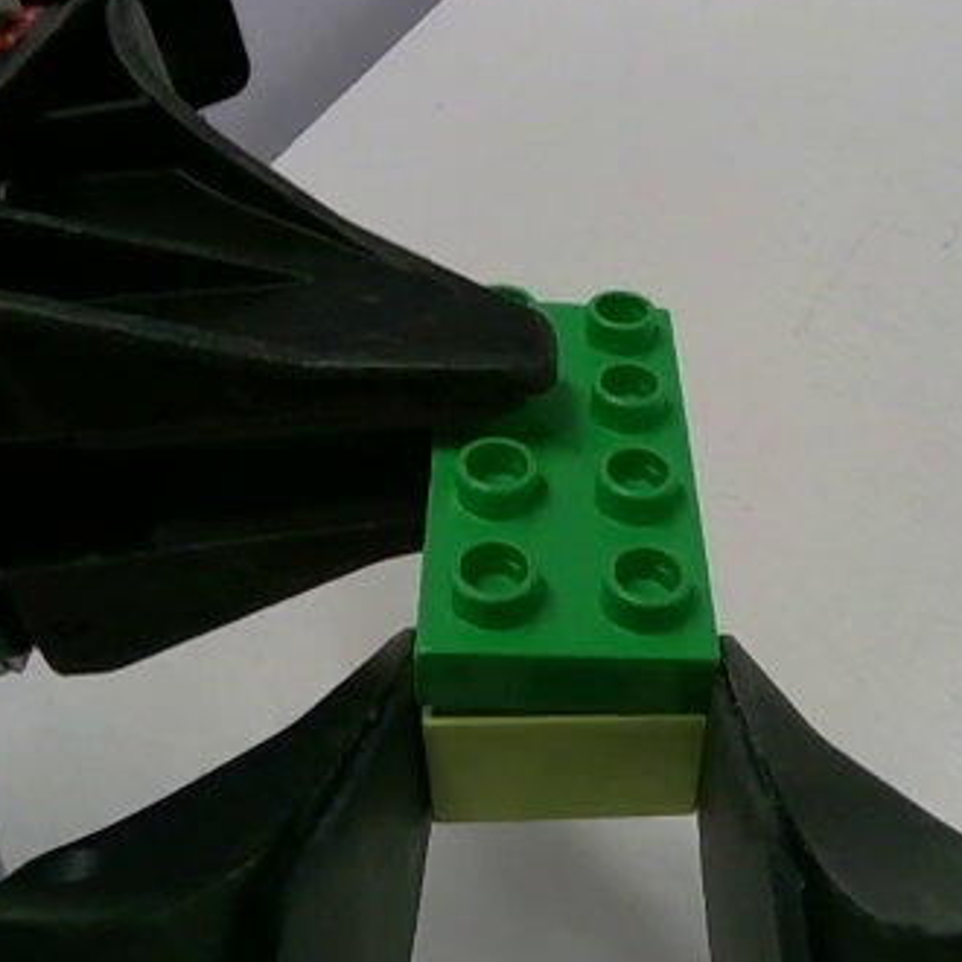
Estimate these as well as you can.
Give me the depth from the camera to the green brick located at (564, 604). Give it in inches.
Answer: 4.9
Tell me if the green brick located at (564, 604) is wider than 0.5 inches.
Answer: Yes
